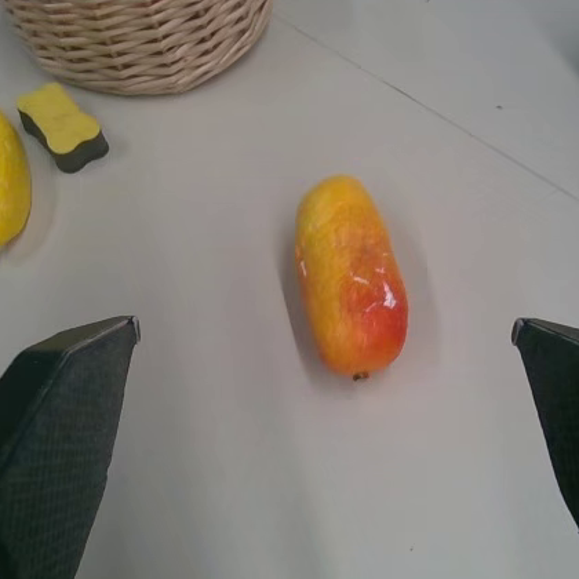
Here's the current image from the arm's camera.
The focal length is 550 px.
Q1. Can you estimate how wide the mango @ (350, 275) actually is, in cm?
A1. I'd estimate 5.0 centimetres.

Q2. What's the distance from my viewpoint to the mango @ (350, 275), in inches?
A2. Close to 10.3 inches.

